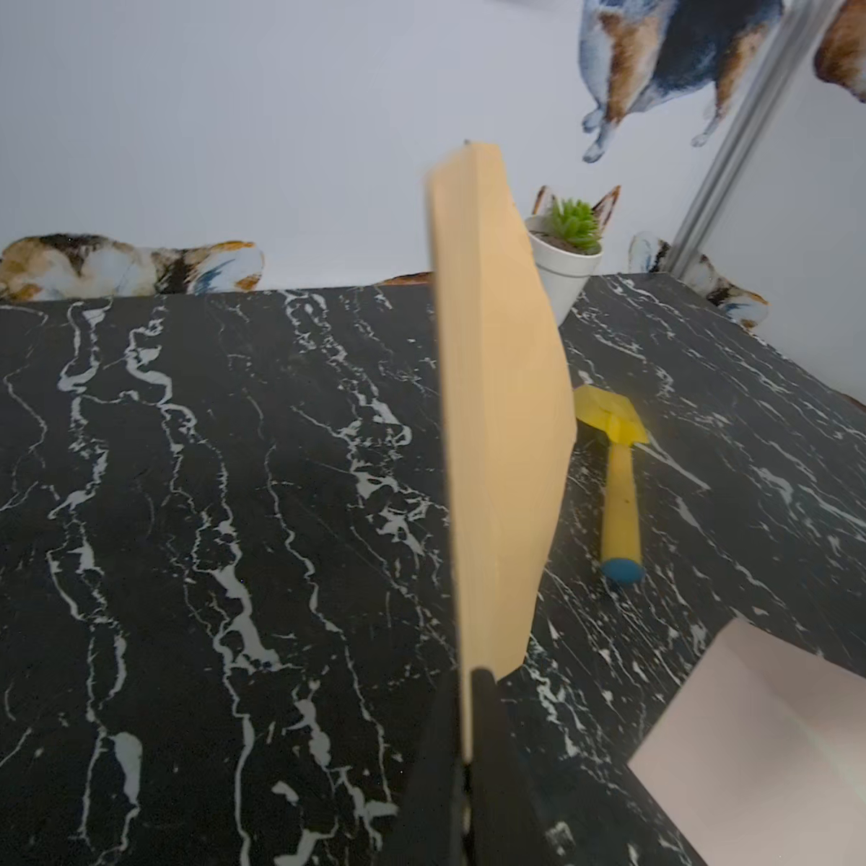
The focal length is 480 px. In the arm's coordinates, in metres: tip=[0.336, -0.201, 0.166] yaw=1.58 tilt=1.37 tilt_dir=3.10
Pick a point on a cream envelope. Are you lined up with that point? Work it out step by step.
Cream envelope: pixel (794, 765)
Spot straight below the gripper: (469, 695)
Error right in the image ≈ 0.218 m
Error up in the image ≈ 0.052 m (measured in the arm's xy plane; from this camera angle, the point appears below the landing spot)
Image right, in the arm's axes = (cos(yaw), sin(yaw)) = (cos(1.58), sin(1.58)) = (-0.009, 1.000)
Image up, in the arm's axes = (-sin(yaw), cos(yaw)) = (-1.000, -0.009)
Move = error right × image right + error up × image up = 0.218 × (-0.009, 1.000) + 0.052 × (-1.000, -0.009) = (-0.054, 0.218) m
Target = tip + move = (0.336, -0.201) + (-0.054, 0.218) = (0.282, 0.017) m
Distance to move = √((-0.054)² + 0.218²) = 0.225 m
Lined up (within 0.02 m)? 0.225 ≥ 0.02, so no
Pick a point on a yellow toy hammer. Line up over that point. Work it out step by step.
Yellow toy hammer: pixel (606, 410)
Spot straight below the gripper: (469, 695)
Error right in the image ≈ 0.146 m
Error up in the image ≈ 0.275 m
Image right, in the arm's axes = (cos(yaw), sin(yaw)) = (cos(1.58), sin(1.58)) = (-0.009, 1.000)
Image up, in the arm's axes = (-sin(yaw), cos(yaw)) = (-1.000, -0.009)
Move = error right × image right + error up × image up = 0.146 × (-0.009, 1.000) + 0.275 × (-1.000, -0.009) = (-0.276, 0.144) m
Target = tip + move = (0.336, -0.201) + (-0.276, 0.144) = (0.060, -0.057) m
Distance to move = √((-0.276)² + 0.144²) = 0.311 m
Lined up before moving (within 0.02 m)? 0.311 ≥ 0.02, so no
